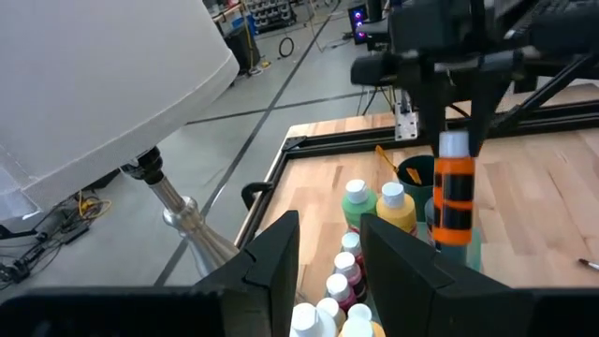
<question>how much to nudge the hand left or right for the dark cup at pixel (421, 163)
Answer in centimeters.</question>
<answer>19 centimeters to the right.</answer>
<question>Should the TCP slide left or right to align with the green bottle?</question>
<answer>Right.</answer>
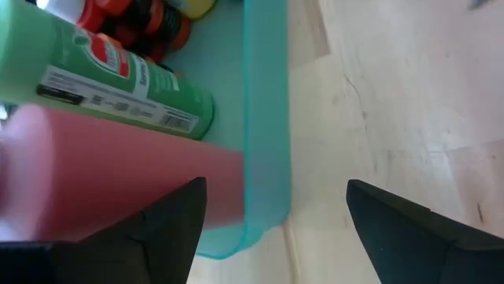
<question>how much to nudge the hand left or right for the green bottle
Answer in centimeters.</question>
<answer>11 centimeters to the left.</answer>
